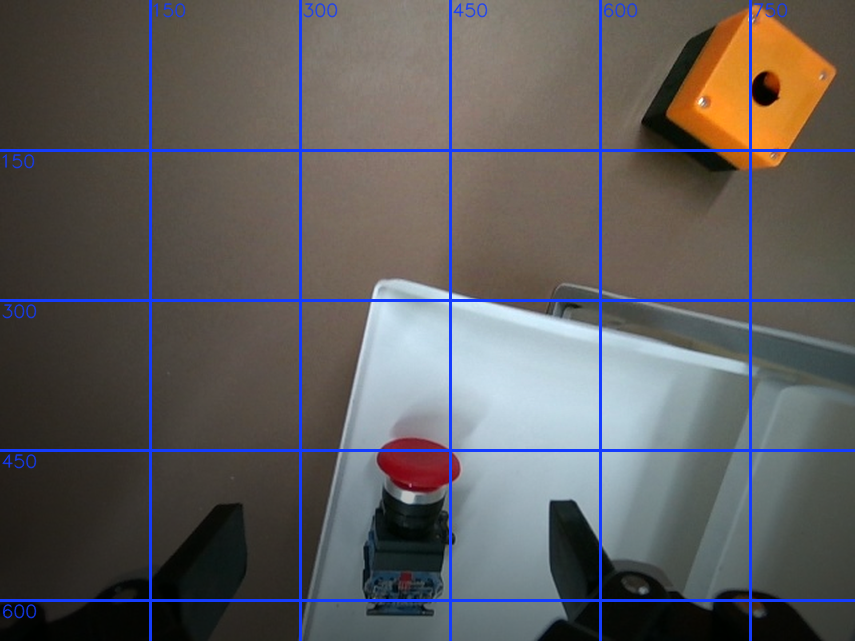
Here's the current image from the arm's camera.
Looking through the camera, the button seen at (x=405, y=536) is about 233 millimetres away.
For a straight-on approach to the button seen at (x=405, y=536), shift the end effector 0 millimetres right and 45 millimetres down.
